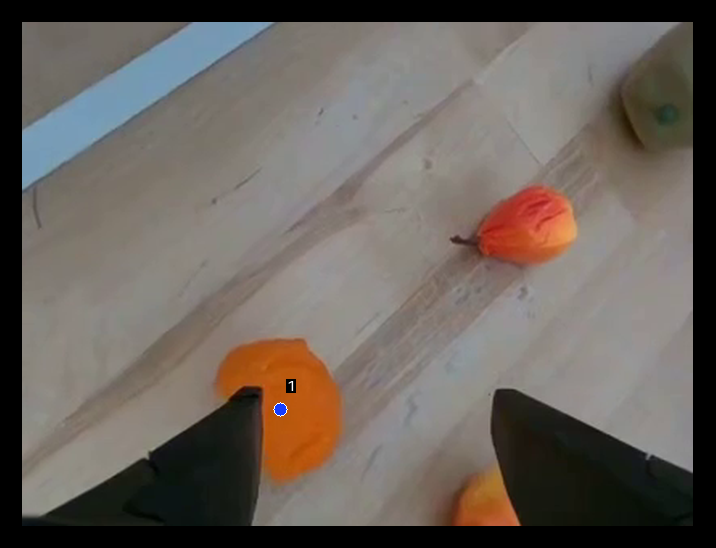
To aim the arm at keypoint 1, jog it 2.3 centimeters left and 1.4 centimeters down.
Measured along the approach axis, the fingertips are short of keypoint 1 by 2.5 centimeters.
